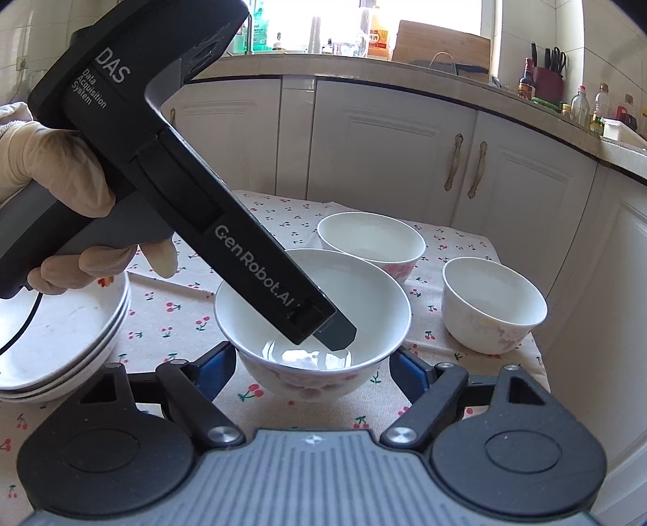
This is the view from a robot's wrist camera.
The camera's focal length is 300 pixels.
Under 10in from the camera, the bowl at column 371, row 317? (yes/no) yes
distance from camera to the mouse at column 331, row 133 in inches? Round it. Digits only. not found
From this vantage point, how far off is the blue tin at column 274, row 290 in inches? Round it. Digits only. blue tin not visible
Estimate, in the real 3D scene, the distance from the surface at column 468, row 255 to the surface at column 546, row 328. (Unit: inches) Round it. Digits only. 22
